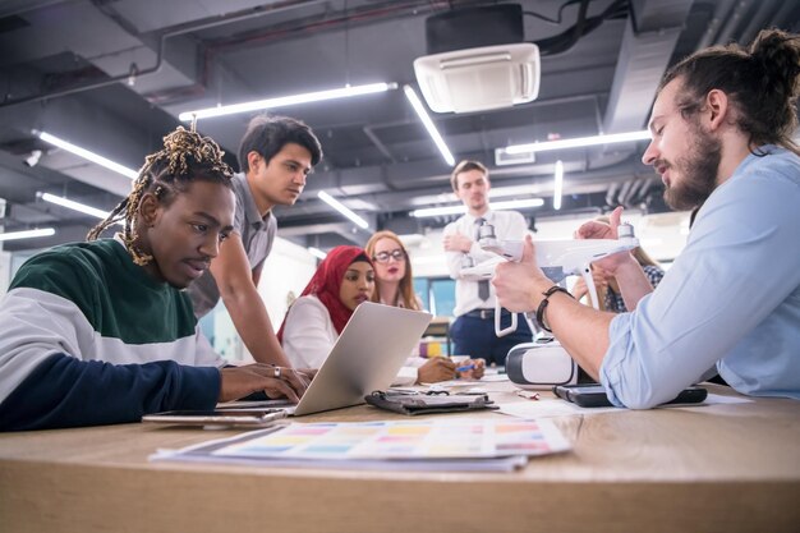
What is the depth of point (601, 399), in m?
0.909
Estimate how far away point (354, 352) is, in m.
1.072
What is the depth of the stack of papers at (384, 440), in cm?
48.4
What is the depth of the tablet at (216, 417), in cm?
73.9
